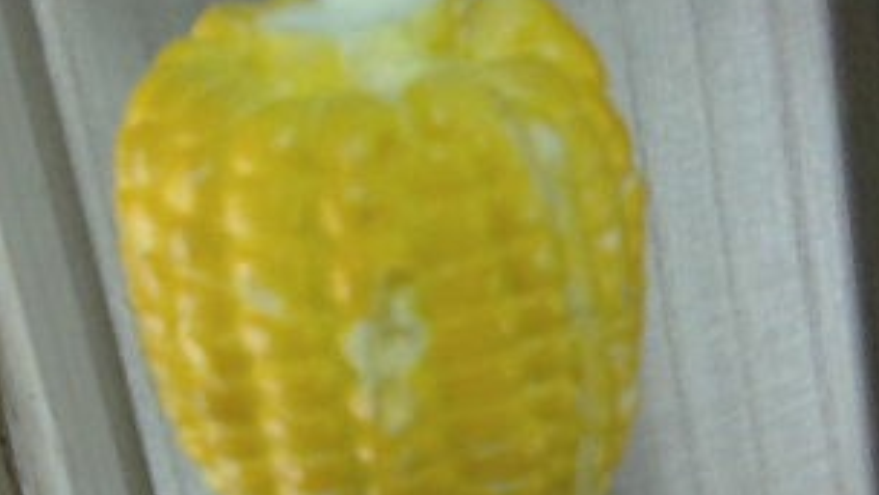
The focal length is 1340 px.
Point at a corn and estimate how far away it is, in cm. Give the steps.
Position in the image: (386, 192)
Edge pixels: (148, 356), (634, 356)
Apparent span = 634 - 148 = 486 px
True span ≈ 4.6 cm
Depth = focal length · true span / apparent span = 1340 · 4.6 / 486 = 12.7 cm
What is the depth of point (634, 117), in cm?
24.5
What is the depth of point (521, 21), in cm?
13.3
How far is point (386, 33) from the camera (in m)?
0.130
